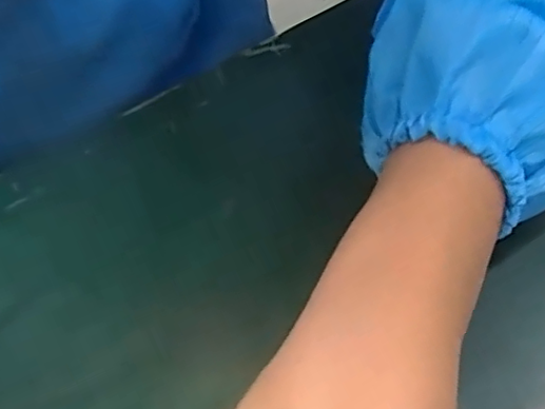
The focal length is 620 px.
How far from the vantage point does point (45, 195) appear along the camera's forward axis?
313 millimetres

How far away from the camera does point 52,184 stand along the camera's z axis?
0.315m

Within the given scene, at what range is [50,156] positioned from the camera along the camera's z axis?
320mm

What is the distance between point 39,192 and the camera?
31.3 cm
